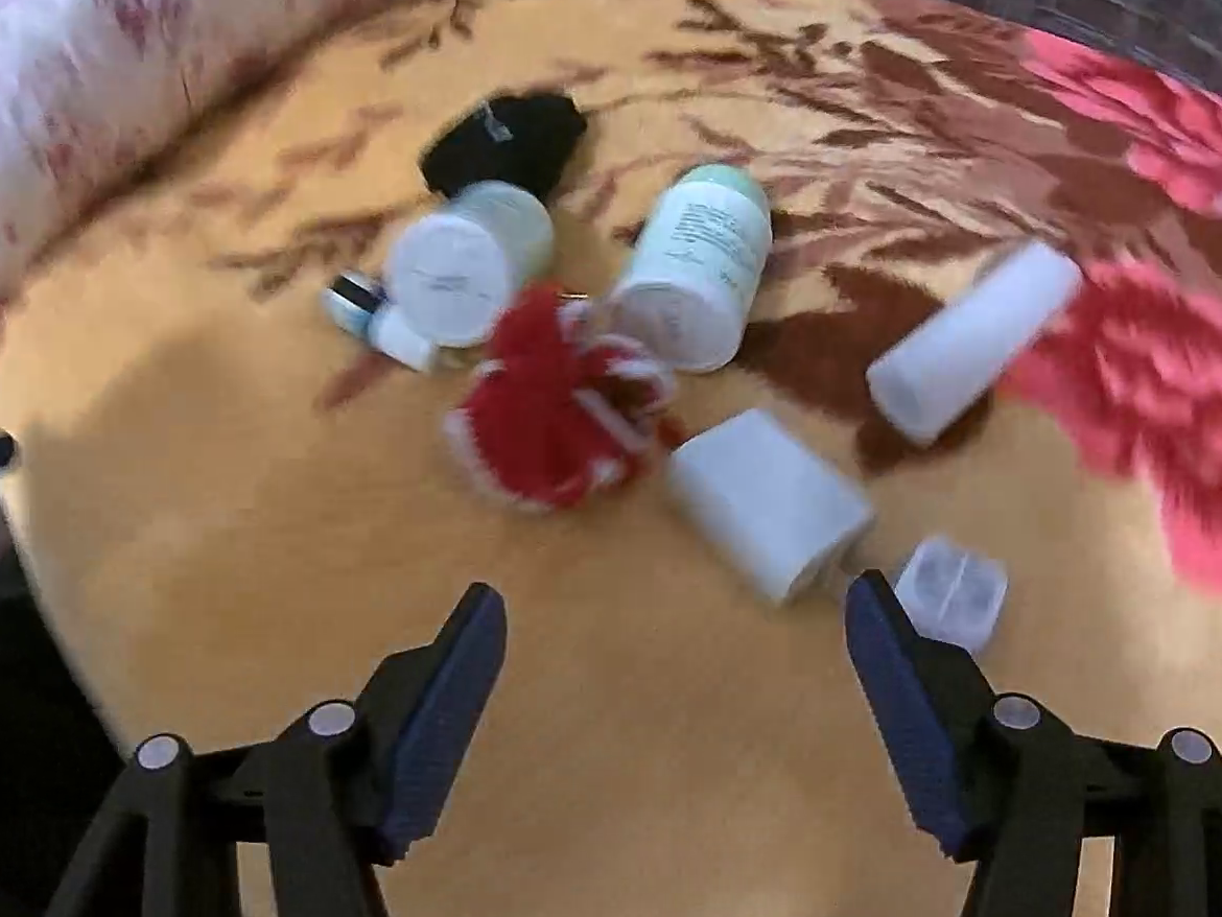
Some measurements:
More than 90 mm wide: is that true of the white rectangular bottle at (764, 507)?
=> No.
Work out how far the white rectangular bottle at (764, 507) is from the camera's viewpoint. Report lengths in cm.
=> It's about 17.5 cm away.
